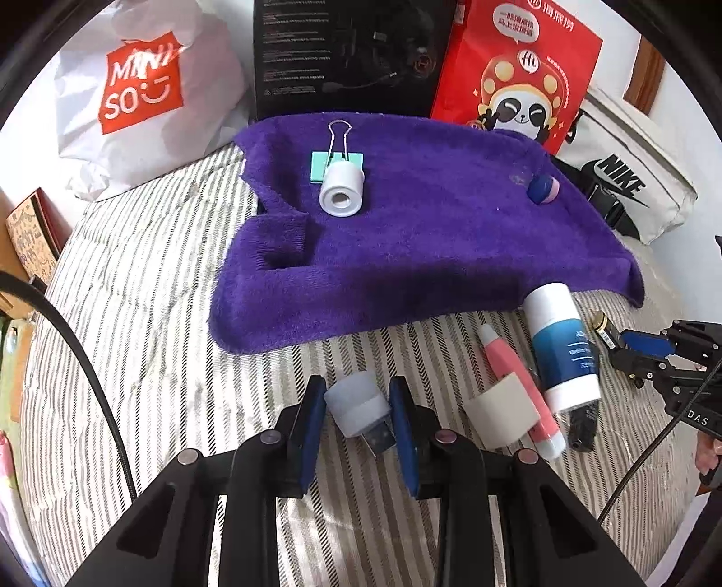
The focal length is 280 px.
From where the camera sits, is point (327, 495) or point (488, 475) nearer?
point (488, 475)

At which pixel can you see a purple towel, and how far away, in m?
(429,235), 0.185 m

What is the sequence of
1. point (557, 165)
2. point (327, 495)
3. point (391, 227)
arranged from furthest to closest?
point (557, 165)
point (391, 227)
point (327, 495)

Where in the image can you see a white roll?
[342, 191]

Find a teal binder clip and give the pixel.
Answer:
(336, 158)

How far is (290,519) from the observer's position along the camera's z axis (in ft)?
0.318

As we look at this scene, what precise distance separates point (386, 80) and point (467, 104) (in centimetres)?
10.1

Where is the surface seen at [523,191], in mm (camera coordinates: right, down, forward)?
(186, -136, 246)

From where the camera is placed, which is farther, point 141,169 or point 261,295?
point 141,169

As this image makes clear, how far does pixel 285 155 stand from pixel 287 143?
0.019 m

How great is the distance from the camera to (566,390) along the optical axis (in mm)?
112

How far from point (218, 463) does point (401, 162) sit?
266 millimetres

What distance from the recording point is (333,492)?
0.347 feet

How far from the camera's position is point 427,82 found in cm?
23.0

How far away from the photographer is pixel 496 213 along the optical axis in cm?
21.1

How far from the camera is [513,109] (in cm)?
23.9

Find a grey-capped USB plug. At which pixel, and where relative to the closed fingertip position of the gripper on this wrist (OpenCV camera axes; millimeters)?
[359,409], offset (1, 2, -28)

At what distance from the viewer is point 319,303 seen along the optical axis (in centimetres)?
12.5

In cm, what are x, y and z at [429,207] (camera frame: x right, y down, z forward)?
(5.8, -8.4, 20.2)

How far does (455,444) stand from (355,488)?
6.1 centimetres

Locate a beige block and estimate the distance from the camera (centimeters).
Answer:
(501, 416), 10.6 centimeters

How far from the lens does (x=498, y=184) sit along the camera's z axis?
9.45 inches

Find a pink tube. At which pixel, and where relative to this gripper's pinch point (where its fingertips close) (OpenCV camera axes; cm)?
[536, 397], offset (9.6, 1.0, -1.1)
